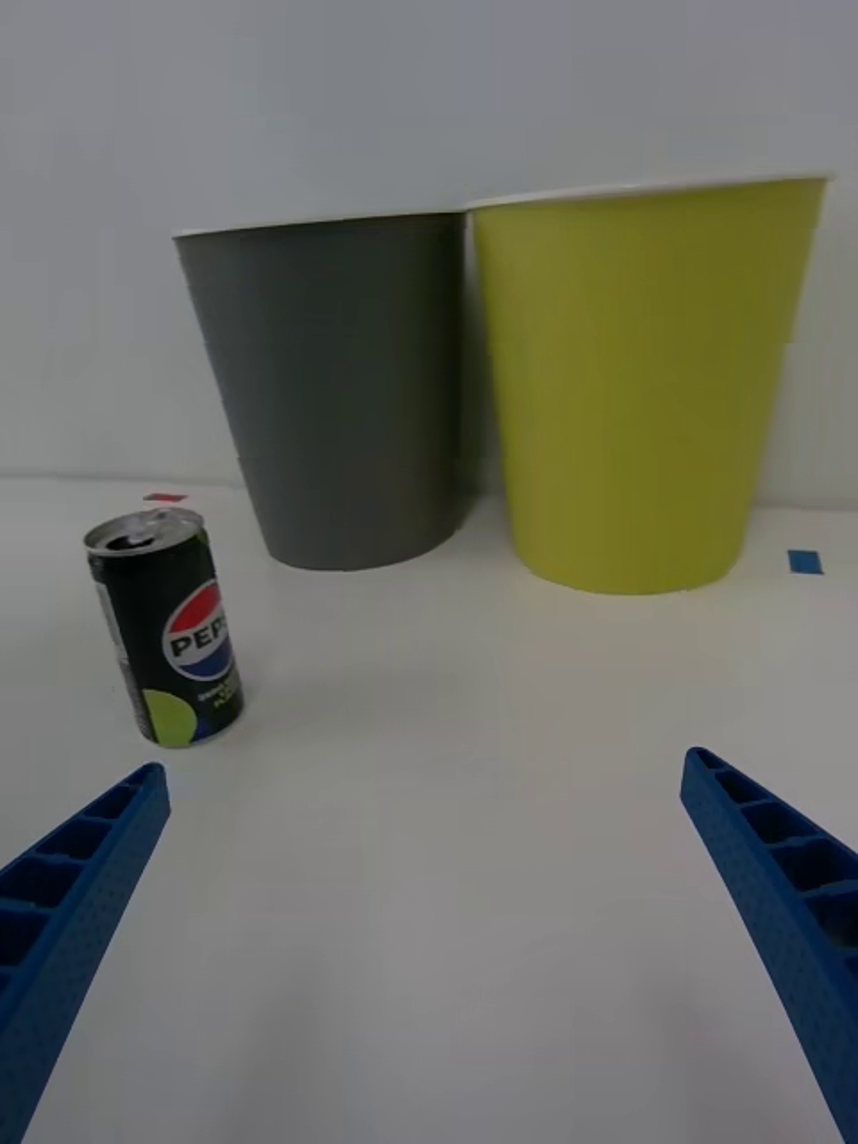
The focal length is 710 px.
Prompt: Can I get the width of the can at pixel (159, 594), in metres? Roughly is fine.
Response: 0.05 m

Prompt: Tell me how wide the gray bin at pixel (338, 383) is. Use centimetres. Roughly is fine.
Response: 16 cm

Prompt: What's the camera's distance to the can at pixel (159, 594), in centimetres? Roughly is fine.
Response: 30 cm

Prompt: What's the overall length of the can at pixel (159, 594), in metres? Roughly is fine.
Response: 0.11 m

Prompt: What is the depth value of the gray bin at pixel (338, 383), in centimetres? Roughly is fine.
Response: 44 cm

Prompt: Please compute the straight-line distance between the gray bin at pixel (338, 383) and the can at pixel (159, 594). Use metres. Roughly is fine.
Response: 0.20 m

